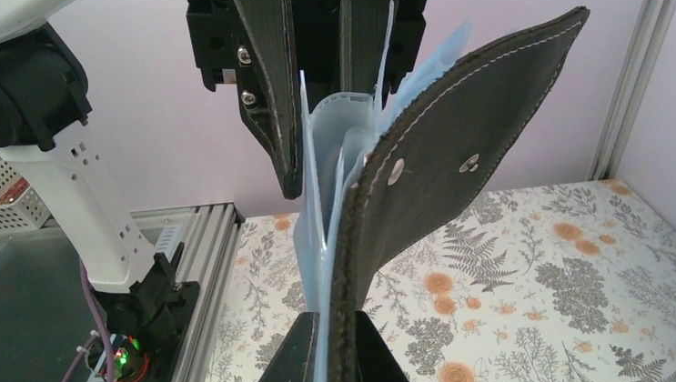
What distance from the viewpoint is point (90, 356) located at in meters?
0.54

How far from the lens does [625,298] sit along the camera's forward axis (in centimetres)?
52.2

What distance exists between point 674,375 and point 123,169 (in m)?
0.89

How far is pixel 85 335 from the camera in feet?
1.87

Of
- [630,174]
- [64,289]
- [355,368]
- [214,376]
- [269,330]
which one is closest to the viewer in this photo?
[355,368]

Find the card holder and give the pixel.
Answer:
(452,145)

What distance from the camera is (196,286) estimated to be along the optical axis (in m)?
0.62

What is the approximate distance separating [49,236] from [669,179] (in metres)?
1.12

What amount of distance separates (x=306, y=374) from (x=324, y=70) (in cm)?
14.0

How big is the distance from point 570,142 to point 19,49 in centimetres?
80.0

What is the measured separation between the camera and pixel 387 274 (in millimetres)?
606

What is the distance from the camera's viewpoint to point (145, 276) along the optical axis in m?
0.46

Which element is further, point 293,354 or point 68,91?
point 68,91

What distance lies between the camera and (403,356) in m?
0.50

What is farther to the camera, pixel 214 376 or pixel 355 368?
pixel 214 376

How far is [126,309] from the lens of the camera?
0.45 m

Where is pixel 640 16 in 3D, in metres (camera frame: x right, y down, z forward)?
(0.456, -0.262, 0.594)

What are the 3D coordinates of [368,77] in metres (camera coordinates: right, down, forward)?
(0.010, -0.038, 0.131)
